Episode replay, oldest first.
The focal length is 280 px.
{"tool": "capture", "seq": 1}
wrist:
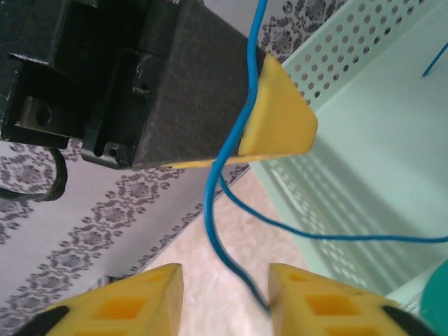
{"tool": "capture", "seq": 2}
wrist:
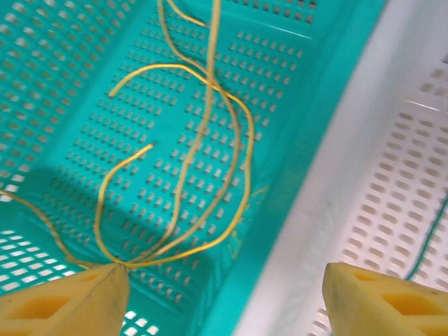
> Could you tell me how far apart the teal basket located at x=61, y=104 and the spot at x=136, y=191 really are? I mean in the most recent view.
About 11.5cm, straight-line.
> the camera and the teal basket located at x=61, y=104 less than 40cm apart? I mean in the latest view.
yes
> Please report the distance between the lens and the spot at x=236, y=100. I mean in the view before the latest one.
It's about 9.6cm away.
